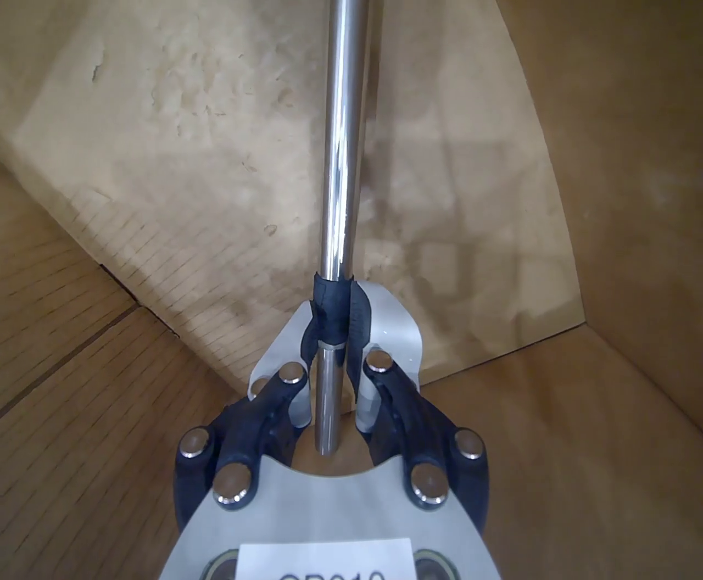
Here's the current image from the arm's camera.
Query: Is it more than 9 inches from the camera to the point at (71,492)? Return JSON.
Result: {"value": false}
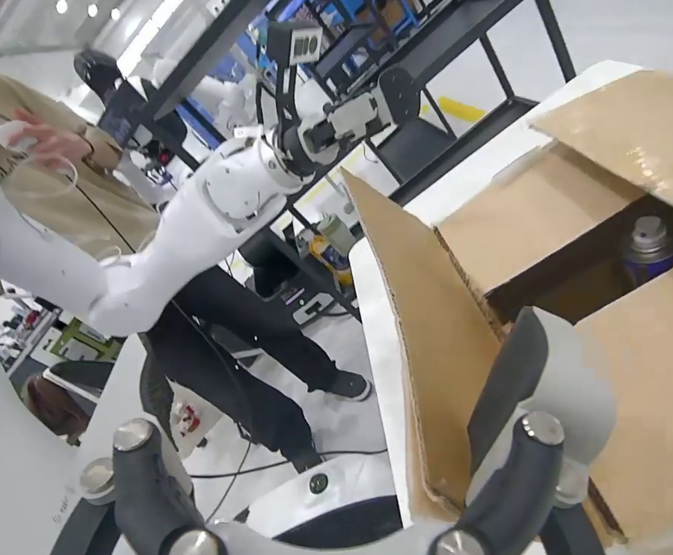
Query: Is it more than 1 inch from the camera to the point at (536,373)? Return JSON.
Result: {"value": true}
